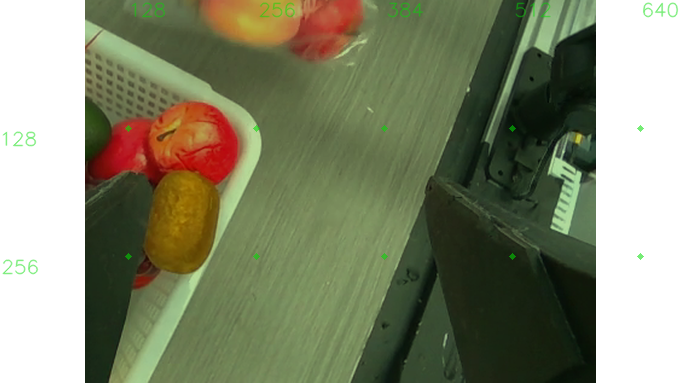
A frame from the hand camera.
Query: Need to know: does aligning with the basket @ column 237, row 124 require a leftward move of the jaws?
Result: Yes.
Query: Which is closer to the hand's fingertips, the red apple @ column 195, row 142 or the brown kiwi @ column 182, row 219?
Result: brown kiwi
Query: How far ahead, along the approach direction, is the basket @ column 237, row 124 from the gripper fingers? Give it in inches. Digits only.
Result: 6.5
